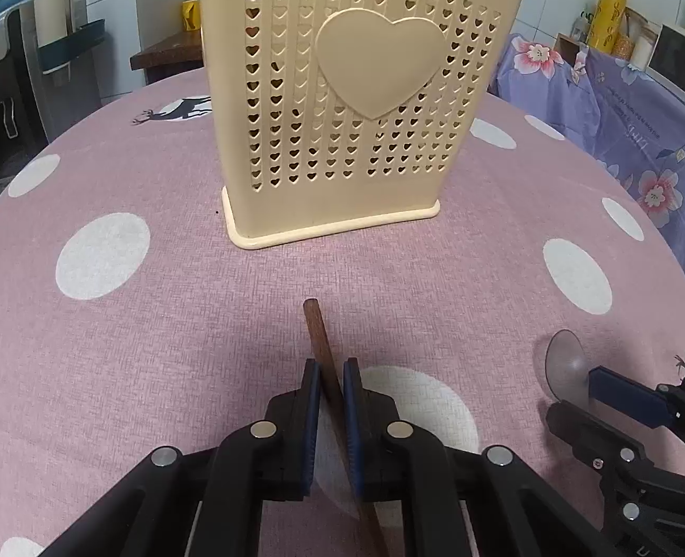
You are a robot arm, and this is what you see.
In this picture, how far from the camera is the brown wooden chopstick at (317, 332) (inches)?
5.6 in from the camera.

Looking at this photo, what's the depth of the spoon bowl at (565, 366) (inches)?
About 5.6 in.

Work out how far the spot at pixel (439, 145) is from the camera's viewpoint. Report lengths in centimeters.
Depth: 15.6 cm.

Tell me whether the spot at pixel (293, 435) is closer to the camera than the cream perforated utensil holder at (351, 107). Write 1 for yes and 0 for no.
1

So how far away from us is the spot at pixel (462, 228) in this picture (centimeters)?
It's roughly 19.8 cm from the lens.

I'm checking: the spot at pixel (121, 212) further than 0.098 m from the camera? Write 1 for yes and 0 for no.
1

